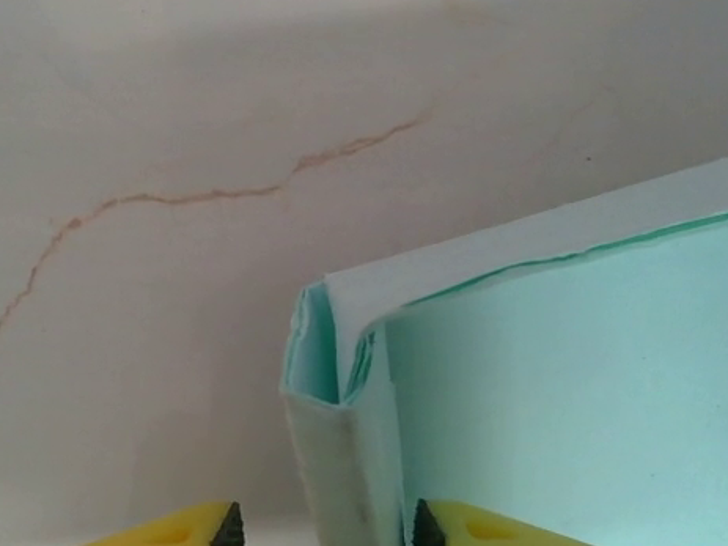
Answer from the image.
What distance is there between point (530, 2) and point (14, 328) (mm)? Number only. 119
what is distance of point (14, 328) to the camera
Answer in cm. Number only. 11.0
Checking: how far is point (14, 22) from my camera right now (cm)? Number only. 11.4
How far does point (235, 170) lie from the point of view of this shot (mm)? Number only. 118
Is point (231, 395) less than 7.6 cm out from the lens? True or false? false
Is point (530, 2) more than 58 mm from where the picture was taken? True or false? true
